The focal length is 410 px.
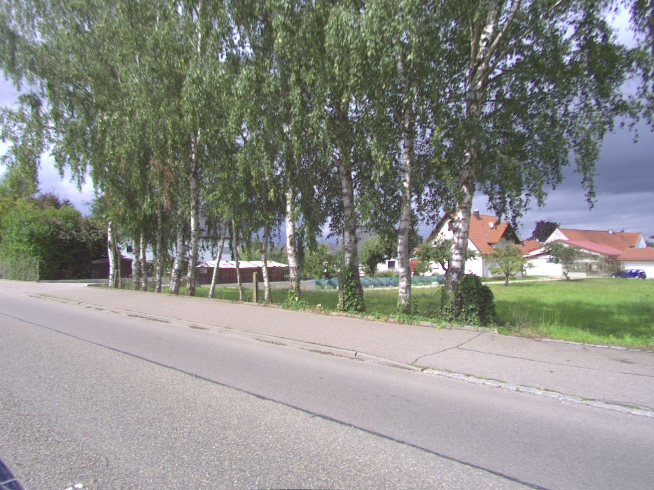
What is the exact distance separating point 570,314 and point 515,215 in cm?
1248

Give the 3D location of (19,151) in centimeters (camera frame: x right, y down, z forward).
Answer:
(-1013, -300, 1277)

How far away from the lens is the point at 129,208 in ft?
45.0

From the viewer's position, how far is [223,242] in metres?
13.1

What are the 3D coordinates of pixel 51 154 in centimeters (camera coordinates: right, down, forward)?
(-1051, -337, 1485)

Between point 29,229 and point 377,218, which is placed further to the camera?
point 29,229

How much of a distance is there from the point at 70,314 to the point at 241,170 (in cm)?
568

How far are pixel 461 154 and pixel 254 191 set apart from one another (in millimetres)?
5941

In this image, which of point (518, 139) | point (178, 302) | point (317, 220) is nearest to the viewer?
point (518, 139)

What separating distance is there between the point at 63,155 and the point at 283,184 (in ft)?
35.5

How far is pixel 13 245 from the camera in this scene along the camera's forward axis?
24.3 meters

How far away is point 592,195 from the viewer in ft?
29.7

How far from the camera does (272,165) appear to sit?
907cm

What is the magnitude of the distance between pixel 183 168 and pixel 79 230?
16.9 metres

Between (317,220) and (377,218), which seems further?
(317,220)

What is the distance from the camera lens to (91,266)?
2473 cm

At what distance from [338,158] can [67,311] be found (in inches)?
329

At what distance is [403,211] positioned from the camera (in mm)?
8701

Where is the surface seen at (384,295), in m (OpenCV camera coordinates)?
(3.90, 3.40, 28.59)

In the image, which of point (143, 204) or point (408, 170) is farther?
point (143, 204)

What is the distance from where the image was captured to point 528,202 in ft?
27.9

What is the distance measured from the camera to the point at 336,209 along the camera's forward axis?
10481mm

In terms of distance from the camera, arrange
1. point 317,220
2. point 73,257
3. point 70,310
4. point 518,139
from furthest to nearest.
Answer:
point 73,257 → point 70,310 → point 317,220 → point 518,139
